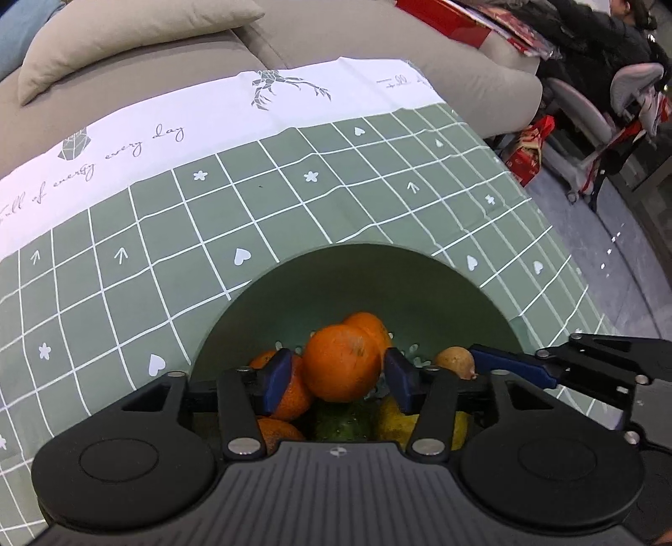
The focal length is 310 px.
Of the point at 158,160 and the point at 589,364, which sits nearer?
the point at 589,364

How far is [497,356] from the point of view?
0.512ft

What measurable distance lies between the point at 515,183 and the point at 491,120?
0.593 m

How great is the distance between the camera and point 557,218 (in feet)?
3.480

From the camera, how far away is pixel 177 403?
0.244 ft

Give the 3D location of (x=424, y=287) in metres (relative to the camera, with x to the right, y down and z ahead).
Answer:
(0.055, 0.005, 0.194)

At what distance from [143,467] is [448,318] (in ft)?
0.628

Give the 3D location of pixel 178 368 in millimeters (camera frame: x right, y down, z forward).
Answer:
(-111, 61, 192)

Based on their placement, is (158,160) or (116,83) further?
(116,83)

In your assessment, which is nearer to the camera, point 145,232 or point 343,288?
point 343,288

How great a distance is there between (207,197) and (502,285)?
0.297 m

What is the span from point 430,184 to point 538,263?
0.527 feet

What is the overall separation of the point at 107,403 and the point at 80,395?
2.7cm

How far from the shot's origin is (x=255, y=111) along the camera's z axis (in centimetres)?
32.1

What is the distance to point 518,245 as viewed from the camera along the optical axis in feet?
1.049

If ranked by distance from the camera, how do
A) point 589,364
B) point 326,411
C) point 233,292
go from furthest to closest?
point 233,292 > point 326,411 > point 589,364

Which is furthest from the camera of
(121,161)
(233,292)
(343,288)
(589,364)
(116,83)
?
(116,83)

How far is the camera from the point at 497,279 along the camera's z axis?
290 millimetres

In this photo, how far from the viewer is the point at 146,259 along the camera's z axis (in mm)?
219

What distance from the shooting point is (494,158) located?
1.263ft

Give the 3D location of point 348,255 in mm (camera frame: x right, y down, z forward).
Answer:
(6, -14, 174)

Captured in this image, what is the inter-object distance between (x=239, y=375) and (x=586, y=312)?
41.4cm

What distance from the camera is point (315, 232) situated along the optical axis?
263mm
